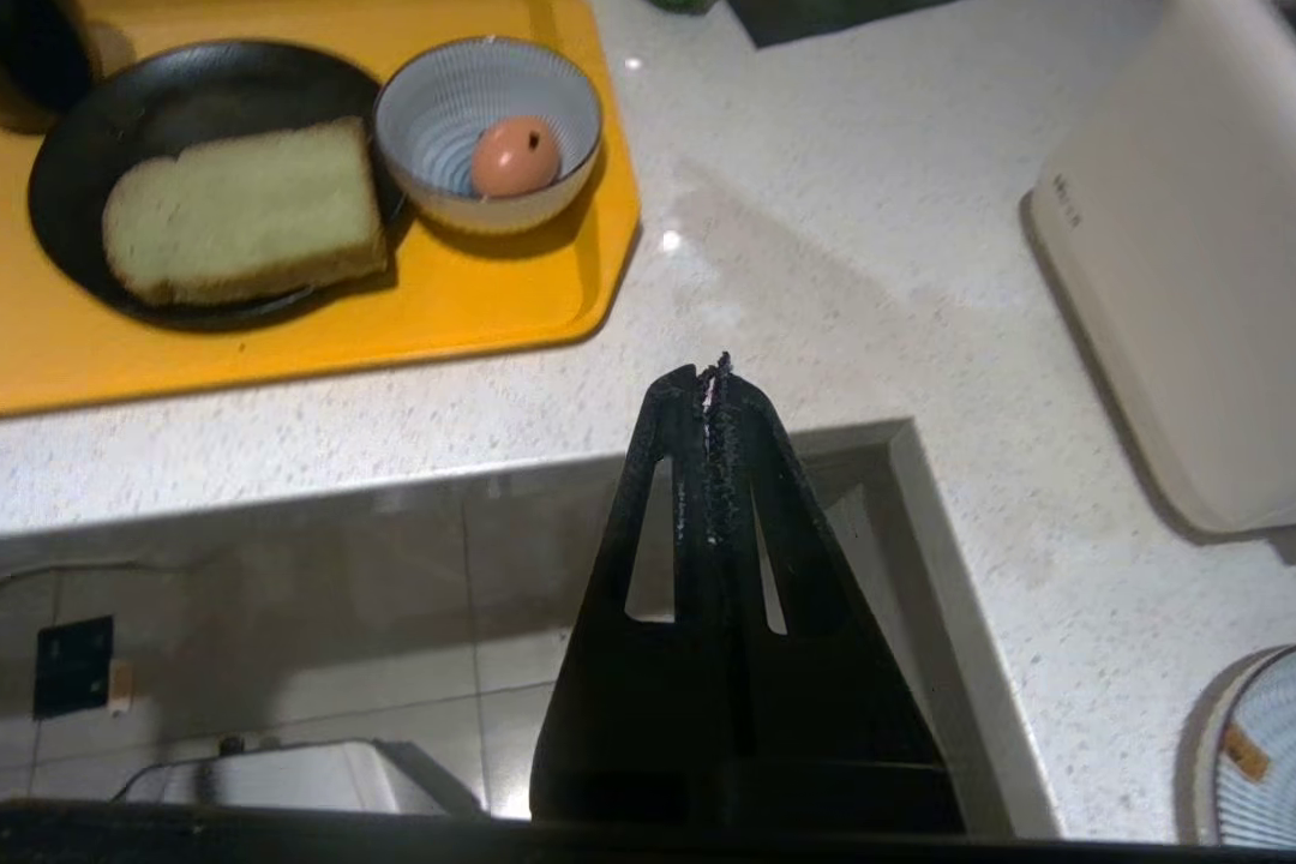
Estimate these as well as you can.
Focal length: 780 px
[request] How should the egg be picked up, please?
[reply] Gently, with a light grip.
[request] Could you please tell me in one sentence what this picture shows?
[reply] A black gripper points towards a speckled pale counter, where a yellow tray holds a slice of bread on a dark round dish and an egg in a ribbed bowl.
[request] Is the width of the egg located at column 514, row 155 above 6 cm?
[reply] No
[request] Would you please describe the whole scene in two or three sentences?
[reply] The view looks down on a light speckled countertop with a yellow tray of food at the upper left and a smooth cream-coloured object at the right. A black gripper with its fingers together reaches in from the bottom, and part of another ribbed dish shows at the lower right. Beyond the counter's edge, a tiled floor is visible with a pale object and a small dark square on it.
